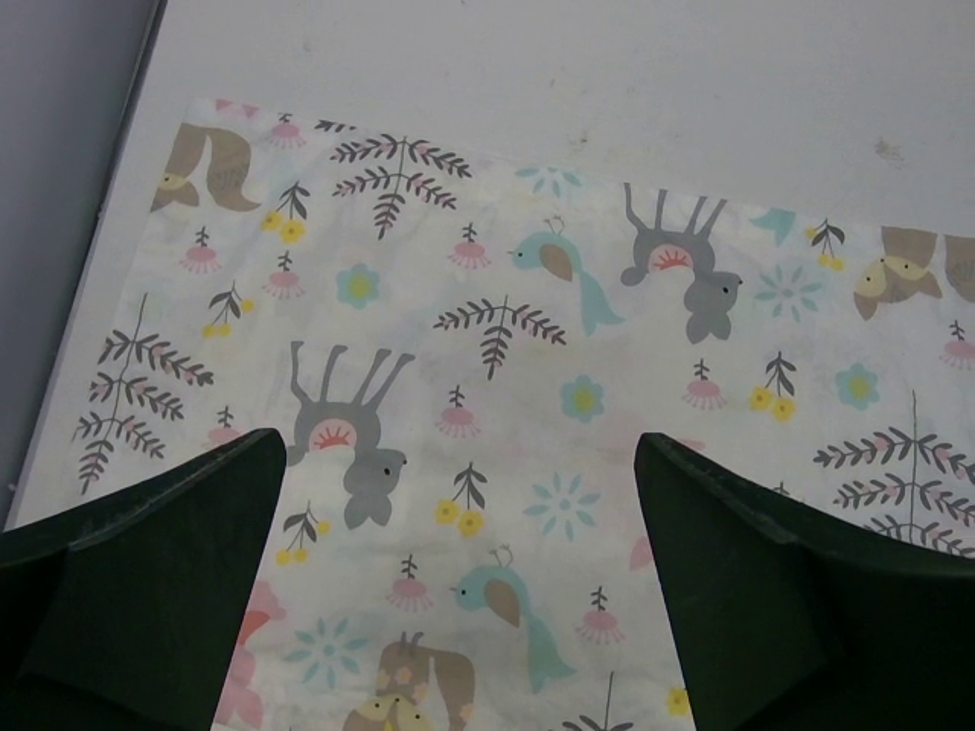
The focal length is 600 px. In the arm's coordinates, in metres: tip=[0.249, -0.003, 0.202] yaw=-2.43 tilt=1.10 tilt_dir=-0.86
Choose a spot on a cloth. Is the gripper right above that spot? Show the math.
Cloth: pixel (462, 328)
Going straight down, the gripper lands at: (466, 477)
Offset right in the picture ≈ -0.003 m
Offset up in the picture ≈ 0.086 m
Picture right, in the arm's axes = (cos(yaw), sin(yaw)) = (cos(-2.43), sin(-2.43)) = (-0.757, -0.653)
Picture up, in the arm's axes = (-sin(yaw), cos(yaw)) = (0.653, -0.757)
Move = offset right * picture right + offset up * picture up = -0.003 * (-0.757, -0.653) + 0.086 * (0.653, -0.757) = (0.058, -0.063) m
Target = tip + move = (0.249, -0.003) + (0.058, -0.063) = (0.307, -0.066) m
Distance to move = sqrt(0.058^2 + (-0.063)^2) = 0.086 m
Lined up (within 0.02 m)? 0.086 >= 0.02, so no
